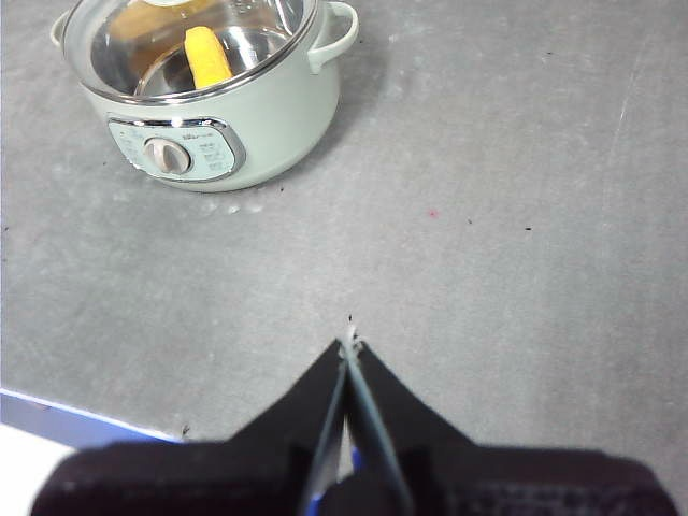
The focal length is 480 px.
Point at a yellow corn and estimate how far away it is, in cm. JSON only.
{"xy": [206, 56], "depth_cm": 49.9}
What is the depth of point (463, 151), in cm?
50.3
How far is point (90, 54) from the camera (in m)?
0.451
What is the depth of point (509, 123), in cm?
51.4
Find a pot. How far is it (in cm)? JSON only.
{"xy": [204, 113], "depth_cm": 40.0}
